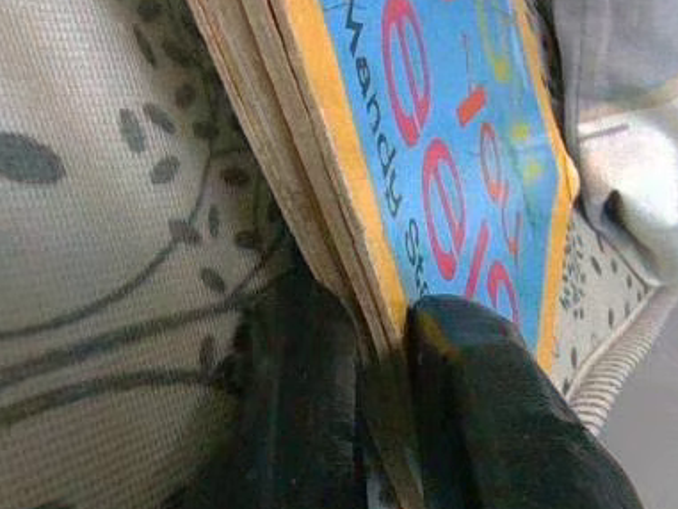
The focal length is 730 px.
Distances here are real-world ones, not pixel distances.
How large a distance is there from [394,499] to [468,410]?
4.6 cm

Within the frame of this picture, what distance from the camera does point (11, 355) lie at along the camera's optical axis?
7.1cm

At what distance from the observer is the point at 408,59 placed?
0.119 m

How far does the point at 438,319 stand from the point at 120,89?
0.155ft

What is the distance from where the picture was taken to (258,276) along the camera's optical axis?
0.099m

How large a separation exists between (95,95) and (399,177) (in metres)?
0.044

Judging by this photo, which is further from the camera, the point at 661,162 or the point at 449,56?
the point at 661,162

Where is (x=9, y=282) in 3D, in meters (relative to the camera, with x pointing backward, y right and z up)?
(-0.072, -0.033, -0.003)

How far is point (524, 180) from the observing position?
189 mm

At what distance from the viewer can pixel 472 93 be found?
0.153 m

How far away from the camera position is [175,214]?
3.53 inches

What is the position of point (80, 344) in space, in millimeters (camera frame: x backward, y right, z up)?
(-77, -28, -10)

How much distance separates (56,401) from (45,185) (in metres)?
0.023

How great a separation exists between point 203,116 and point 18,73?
0.026 metres

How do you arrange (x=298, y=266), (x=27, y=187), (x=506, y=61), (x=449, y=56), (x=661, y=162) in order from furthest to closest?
(x=661, y=162) → (x=506, y=61) → (x=449, y=56) → (x=298, y=266) → (x=27, y=187)

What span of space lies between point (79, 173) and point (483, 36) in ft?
0.375

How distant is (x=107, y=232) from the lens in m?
0.082

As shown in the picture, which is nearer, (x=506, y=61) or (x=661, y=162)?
(x=506, y=61)

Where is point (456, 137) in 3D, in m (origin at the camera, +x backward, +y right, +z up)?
(-0.138, 0.022, 0.022)

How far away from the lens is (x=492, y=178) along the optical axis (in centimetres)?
15.6

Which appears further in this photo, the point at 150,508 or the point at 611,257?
the point at 611,257

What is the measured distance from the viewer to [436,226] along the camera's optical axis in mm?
121

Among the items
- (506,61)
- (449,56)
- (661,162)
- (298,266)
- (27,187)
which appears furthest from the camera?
(661,162)
